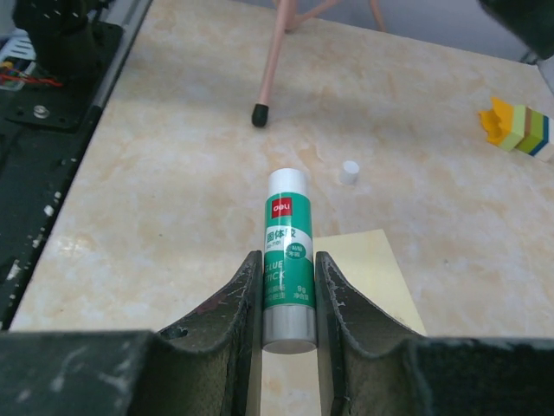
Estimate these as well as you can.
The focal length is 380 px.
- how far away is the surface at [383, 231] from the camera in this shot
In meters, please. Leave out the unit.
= 0.410
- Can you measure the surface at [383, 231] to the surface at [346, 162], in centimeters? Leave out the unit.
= 9.1
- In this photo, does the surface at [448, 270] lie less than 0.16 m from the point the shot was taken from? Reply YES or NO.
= NO
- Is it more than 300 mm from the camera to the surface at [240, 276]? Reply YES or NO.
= NO
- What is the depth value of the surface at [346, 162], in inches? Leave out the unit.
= 17.0
